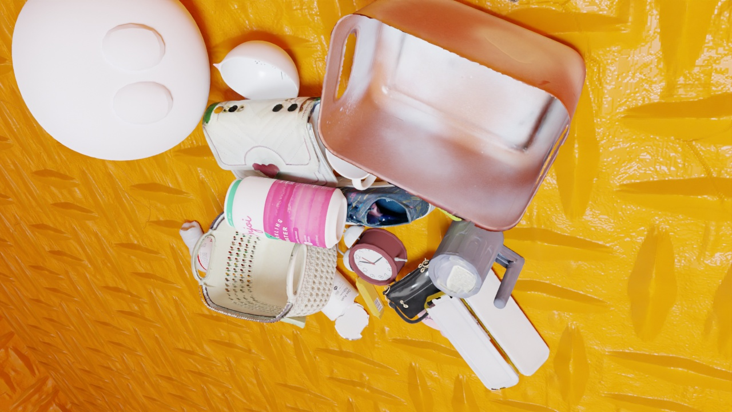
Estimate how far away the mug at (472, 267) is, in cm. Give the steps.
Edges: (436, 251), (518, 277)
Actual size ≈ 12.5 cm
Apparent size = √((518 - 436)² + (277 - 251)²) = 86 px
Focal length ≈ 520 px
Depth = focal length · actual size / apparent size = 520 · 12.5 / 86 = 75.6 cm
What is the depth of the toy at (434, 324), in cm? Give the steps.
Edges: (428, 326), (461, 302)
Actual size ≈ 7.1 cm
Apparent size = √((461 - 428)² + (326 - 302)²) = 41 px
Depth = focal length · actual size / apparent size = 520 · 7.1 / 41 = 90.0 cm
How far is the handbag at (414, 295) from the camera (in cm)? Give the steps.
Edges: (383, 294), (429, 261)
Actual size ≈ 9.2 cm
Apparent size = √((429 - 383)² + (294 - 261)²) = 57 px
Depth = focal length · actual size / apparent size = 520 · 9.2 / 57 = 83.9 cm
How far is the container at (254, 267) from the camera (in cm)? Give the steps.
Edges: (189, 253), (331, 295)
Actual size ≈ 25.6 cm
Apparent size = √((331 - 189)² + (295 - 253)²) = 148 px
Depth = focal length · actual size / apparent size = 520 · 25.6 / 148 = 89.9 cm
